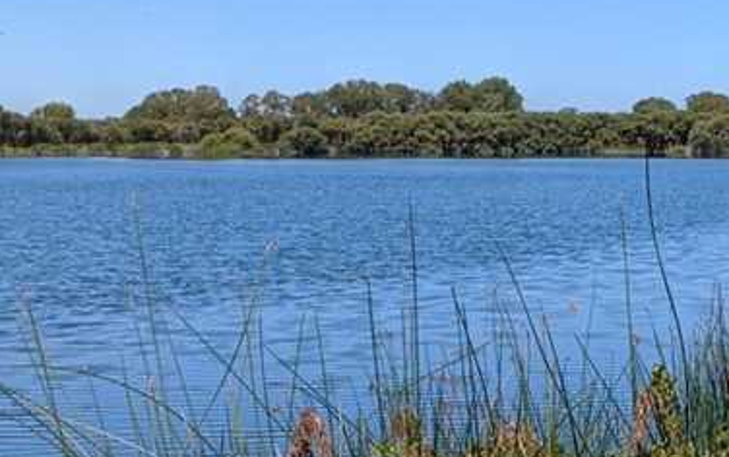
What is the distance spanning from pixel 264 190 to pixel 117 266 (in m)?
25.8

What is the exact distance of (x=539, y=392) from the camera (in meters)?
8.71

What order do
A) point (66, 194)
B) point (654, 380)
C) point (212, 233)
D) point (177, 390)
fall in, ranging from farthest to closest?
1. point (66, 194)
2. point (212, 233)
3. point (177, 390)
4. point (654, 380)

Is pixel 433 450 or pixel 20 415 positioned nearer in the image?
pixel 433 450

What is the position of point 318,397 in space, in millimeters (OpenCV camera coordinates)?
(-268, 1036, 7975)

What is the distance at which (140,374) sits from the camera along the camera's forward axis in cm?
995

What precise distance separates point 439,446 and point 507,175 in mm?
55407

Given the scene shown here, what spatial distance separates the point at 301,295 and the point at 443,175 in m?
46.5

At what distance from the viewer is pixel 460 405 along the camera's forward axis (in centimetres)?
711

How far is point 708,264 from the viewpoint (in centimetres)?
1787

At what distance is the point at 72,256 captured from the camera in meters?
20.7

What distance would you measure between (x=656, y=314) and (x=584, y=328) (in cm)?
105

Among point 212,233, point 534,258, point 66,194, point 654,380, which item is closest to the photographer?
point 654,380

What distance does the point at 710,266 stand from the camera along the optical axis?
57.7 ft

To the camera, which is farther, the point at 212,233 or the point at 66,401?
the point at 212,233

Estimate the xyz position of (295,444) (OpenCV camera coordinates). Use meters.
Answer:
(-0.20, 0.65, 3.91)

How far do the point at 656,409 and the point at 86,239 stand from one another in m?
20.2

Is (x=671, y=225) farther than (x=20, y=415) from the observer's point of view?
Yes

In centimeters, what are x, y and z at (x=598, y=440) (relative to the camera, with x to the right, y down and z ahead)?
(115, 104, 622)

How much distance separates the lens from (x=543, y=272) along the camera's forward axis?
1714cm

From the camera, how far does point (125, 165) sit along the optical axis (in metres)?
81.5

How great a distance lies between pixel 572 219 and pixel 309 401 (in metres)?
20.2

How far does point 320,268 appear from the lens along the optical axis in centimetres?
1830
